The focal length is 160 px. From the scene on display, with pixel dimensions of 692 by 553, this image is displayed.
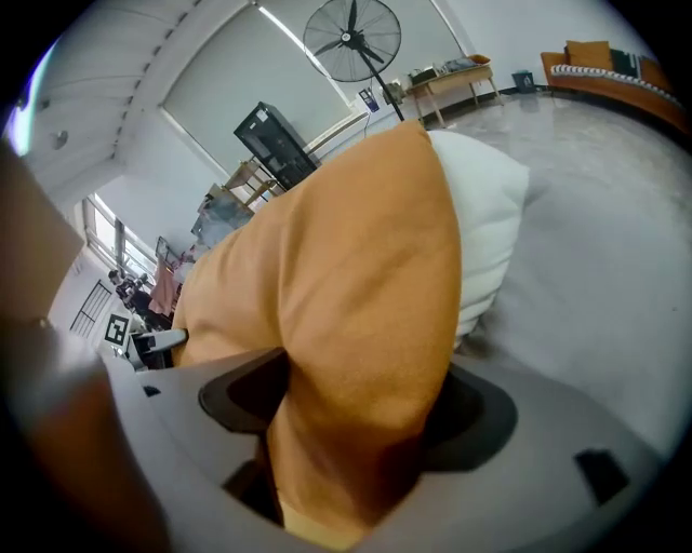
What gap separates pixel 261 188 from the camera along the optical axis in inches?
43.55

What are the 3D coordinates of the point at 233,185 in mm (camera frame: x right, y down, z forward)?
(-973, -741, 1082)

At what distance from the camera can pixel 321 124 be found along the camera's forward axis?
1.538 meters

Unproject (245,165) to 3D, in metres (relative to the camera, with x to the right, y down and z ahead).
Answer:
(-0.786, -0.820, 0.971)

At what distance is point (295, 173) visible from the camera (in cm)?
138.9

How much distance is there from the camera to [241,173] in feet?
3.365

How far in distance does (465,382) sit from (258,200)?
8.217 ft

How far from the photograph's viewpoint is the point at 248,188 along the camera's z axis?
1.956 meters

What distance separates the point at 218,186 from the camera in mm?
1693

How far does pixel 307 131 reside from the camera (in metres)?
1.573

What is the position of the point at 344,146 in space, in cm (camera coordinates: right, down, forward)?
(-6.7, -147.2, 158.9)

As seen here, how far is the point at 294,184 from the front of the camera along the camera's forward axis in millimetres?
1466

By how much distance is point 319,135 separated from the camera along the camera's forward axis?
1631mm
